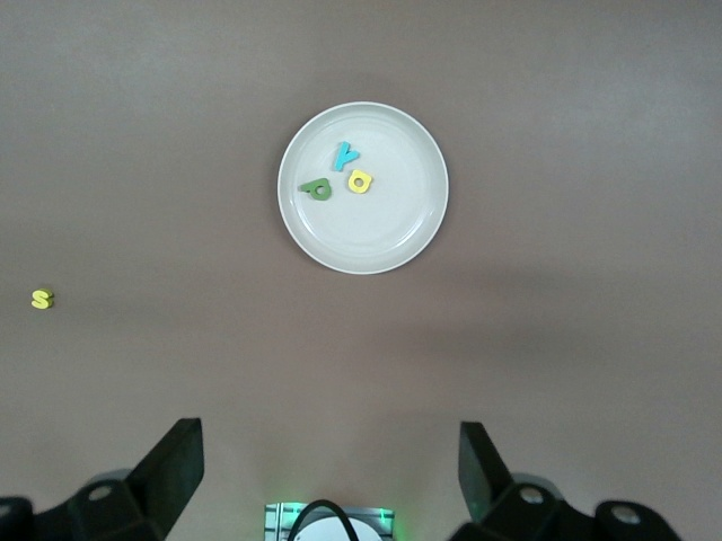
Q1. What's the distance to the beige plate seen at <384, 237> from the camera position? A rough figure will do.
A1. 0.54 m

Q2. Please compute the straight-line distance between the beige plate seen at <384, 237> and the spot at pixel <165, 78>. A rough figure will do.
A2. 0.31 m

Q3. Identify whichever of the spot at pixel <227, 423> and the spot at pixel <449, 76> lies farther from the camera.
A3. The spot at pixel <227, 423>

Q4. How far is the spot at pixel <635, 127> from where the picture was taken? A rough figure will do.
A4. 0.52 m

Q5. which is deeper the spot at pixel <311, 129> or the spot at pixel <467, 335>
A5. The spot at pixel <467, 335>

